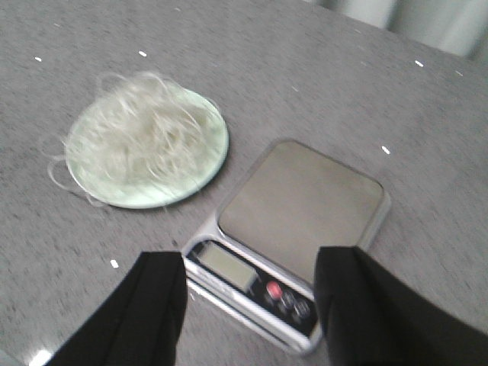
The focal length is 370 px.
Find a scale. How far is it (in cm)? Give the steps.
Position in the image: (300, 202)
Opposite edges: (238, 319), (324, 155)
Size in the image = sqrt((324 - 238)^2 + (319 - 155)^2) = 185 px
Physical size ≈ 19.4 cm
Distance from the camera = focal length * physical size / size in the image = 370 * 19.4 / 185 = 38.8 cm
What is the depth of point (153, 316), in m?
0.083
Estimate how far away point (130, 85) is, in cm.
39.2
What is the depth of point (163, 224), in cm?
40.7
